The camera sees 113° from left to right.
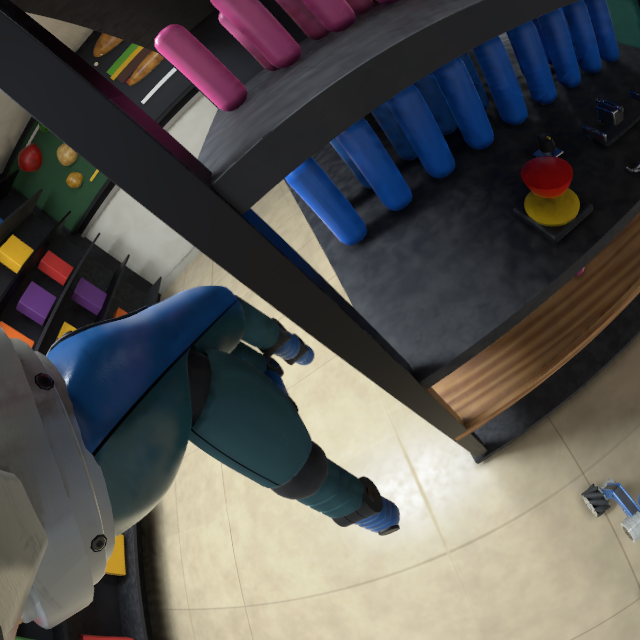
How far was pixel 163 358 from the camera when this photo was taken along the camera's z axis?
69mm

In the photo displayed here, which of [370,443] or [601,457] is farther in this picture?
[370,443]

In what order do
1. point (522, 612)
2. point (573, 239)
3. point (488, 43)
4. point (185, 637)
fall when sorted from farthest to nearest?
point (185, 637) > point (522, 612) > point (488, 43) > point (573, 239)

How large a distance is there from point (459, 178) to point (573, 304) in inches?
19.79

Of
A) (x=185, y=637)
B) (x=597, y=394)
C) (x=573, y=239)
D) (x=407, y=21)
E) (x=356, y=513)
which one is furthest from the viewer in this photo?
(x=185, y=637)

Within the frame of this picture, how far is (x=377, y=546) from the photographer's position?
3.768 ft

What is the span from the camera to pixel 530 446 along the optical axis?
1005 millimetres

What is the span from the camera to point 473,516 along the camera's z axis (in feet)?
3.276

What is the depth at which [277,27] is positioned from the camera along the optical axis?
1.403 feet

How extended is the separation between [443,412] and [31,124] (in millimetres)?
4882

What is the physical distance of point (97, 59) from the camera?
7.050 ft

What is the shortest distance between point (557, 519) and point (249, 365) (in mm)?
1333

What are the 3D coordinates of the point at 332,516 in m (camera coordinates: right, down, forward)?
(0.005, 0.075, 0.107)

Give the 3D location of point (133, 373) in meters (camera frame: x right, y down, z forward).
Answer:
(-0.040, 0.011, 0.060)

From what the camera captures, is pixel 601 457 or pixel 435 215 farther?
pixel 601 457

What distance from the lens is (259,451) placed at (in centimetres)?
8.4

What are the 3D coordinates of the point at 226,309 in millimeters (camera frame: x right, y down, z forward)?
(-34, -4, 115)

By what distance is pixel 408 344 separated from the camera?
58.6 centimetres

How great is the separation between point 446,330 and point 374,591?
48.82 inches

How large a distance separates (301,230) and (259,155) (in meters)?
2.705

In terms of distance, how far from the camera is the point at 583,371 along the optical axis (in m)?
0.949

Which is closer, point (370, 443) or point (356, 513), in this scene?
point (356, 513)

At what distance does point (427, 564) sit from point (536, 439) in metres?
0.660
